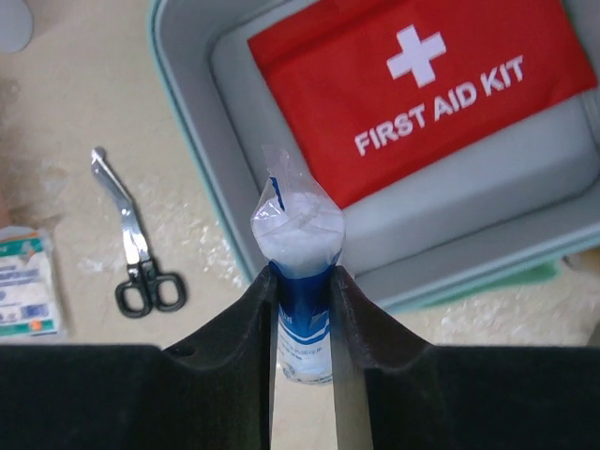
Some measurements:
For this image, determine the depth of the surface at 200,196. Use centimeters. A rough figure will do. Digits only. 33
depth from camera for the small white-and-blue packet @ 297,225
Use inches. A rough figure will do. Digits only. 5
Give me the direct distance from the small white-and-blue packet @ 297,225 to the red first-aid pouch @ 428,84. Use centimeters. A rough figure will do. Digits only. 18
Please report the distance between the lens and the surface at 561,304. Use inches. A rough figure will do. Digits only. 12
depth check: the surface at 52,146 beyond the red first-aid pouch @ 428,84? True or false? true
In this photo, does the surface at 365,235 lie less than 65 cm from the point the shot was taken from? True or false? true
